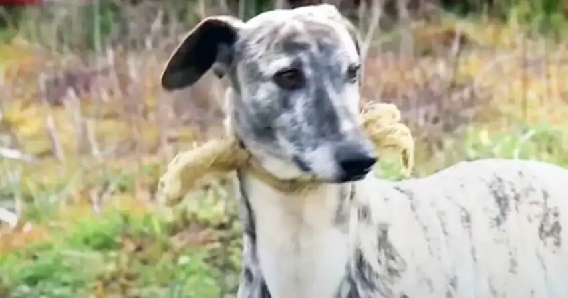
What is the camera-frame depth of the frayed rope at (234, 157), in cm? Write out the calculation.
Opposite edges: (159, 178), (413, 147)
Actual span across the view ≈ 24.8 cm
Apparent span = sqrt((413 - 159)^2 + (178 - 147)^2) = 256 px
Focal length ≈ 1890 px
Distance = focal length * actual span / apparent span = 1890 * 24.8 / 256 = 183.1 cm
